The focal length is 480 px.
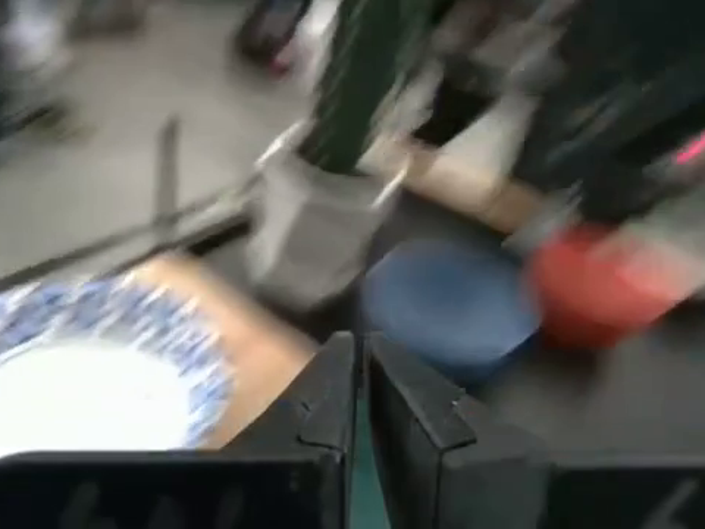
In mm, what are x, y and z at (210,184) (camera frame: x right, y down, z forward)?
(-680, -383, 2234)

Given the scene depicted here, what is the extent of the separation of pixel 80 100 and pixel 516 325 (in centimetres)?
304.7

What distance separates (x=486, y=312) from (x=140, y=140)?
8.022 ft

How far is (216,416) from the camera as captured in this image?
0.296m

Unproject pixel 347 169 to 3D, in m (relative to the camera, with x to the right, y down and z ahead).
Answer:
(-0.006, -0.090, 0.453)

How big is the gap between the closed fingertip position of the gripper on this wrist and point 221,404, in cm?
22.4

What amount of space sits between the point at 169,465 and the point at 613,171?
0.203 metres

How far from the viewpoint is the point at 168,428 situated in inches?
11.13

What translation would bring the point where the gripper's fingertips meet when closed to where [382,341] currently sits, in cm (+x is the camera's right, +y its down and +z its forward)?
(0.4, -0.4, -1.0)

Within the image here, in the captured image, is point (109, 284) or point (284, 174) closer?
point (109, 284)

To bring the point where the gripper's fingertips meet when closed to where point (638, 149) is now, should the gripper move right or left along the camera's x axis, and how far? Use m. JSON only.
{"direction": "right", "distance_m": 0.106}

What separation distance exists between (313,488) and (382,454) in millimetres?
55

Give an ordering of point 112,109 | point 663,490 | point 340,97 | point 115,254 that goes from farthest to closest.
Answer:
point 112,109, point 115,254, point 340,97, point 663,490

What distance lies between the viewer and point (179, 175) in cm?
223.9

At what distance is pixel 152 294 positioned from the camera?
34.5 centimetres

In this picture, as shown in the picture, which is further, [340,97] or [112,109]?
[112,109]

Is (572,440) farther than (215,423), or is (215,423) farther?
(572,440)

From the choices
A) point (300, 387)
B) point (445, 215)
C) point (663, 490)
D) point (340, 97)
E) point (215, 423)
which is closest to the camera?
point (663, 490)

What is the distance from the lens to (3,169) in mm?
1997

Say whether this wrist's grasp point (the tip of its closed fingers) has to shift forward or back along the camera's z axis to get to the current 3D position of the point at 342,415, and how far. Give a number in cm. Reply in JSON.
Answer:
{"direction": "back", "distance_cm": 4.3}

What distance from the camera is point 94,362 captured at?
1.016ft

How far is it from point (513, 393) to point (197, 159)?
7.445ft

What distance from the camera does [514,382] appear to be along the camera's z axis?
46.6 cm

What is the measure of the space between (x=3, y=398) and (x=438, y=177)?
666 mm

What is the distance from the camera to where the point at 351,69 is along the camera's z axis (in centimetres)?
39.5

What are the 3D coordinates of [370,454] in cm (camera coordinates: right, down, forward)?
(1.3, 14.2, 35.6)

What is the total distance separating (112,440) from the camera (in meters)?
0.269
